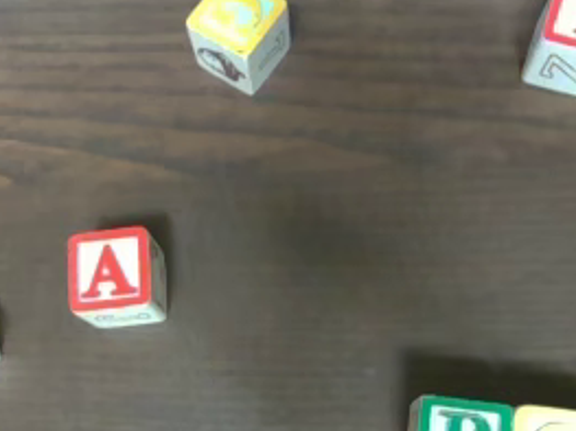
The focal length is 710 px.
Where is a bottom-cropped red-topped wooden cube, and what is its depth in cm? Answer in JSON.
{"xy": [114, 257], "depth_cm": 25.8}
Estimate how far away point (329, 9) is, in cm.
30.9
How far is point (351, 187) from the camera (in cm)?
28.8
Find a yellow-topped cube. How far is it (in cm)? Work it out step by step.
Position in the image: (237, 25)
Edge pixels: (202, 2), (279, 60)
Apparent size = √((279 - 202)² + (60 - 2)²) = 96 px
True size ≈ 3.9 cm
Depth = focal length × true size / apparent size = 710 × 3.9 / 96 = 28.8 cm
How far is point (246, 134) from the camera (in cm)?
29.8
